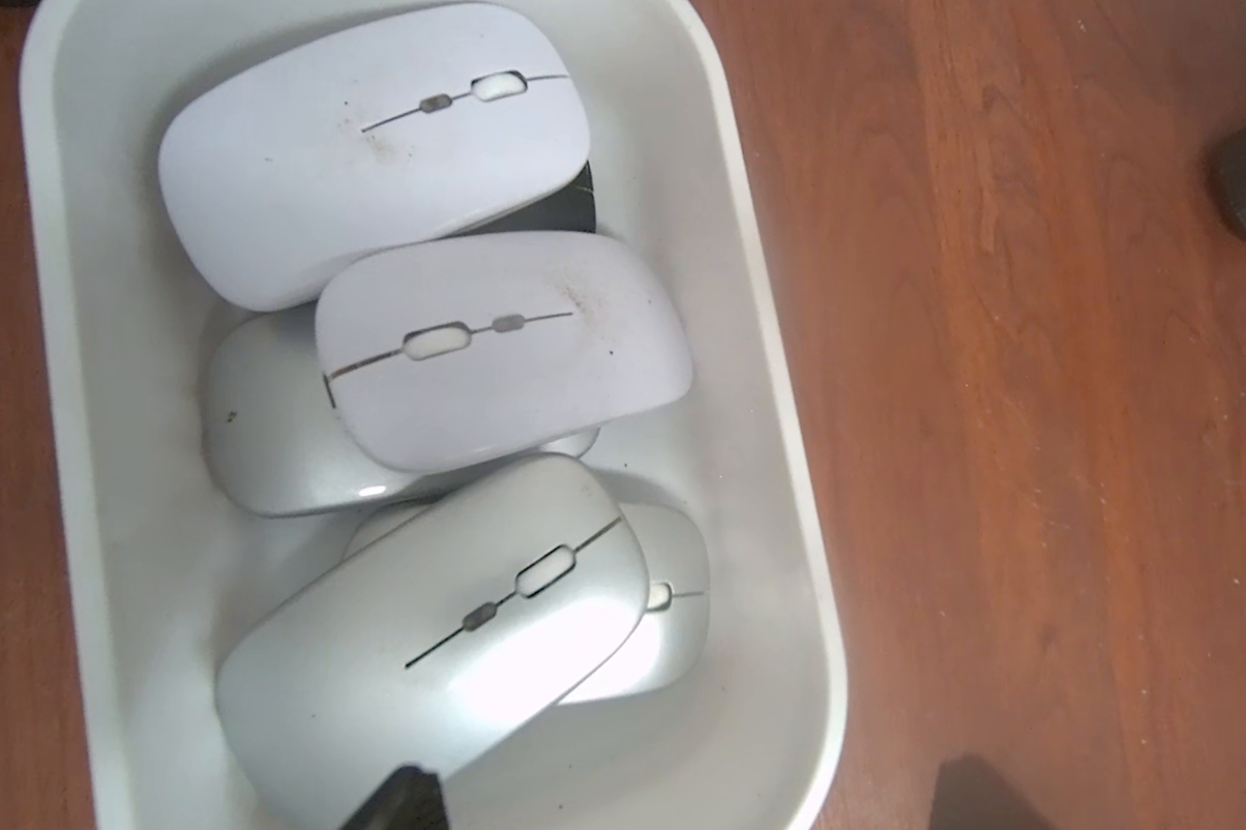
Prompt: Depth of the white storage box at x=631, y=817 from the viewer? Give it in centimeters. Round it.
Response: Its depth is about 20cm.

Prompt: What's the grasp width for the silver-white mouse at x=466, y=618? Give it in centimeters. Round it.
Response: Around 6cm across.

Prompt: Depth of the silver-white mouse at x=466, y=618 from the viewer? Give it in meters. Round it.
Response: About 0.17m.

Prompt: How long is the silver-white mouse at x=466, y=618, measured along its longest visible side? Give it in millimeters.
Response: Roughly 112mm at its longest.

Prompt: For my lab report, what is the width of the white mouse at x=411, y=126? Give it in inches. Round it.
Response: It measures about 2in.

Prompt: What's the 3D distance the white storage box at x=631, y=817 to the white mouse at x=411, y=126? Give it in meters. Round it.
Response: Just about 0.19m.

